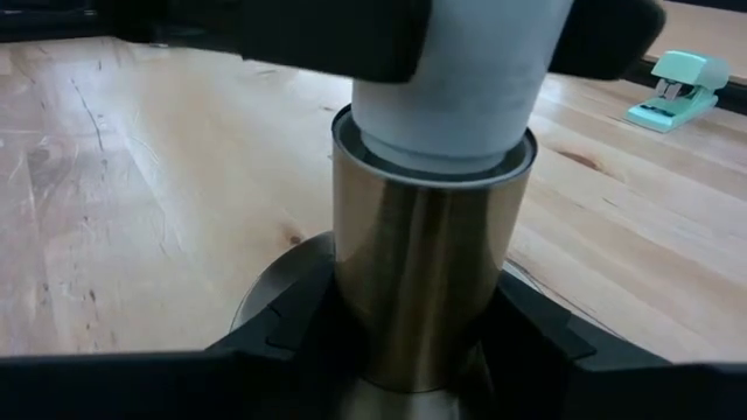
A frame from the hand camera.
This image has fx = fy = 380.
How far are the pincers' tips from the brass socket at pixel <426, 233>?

4.8cm

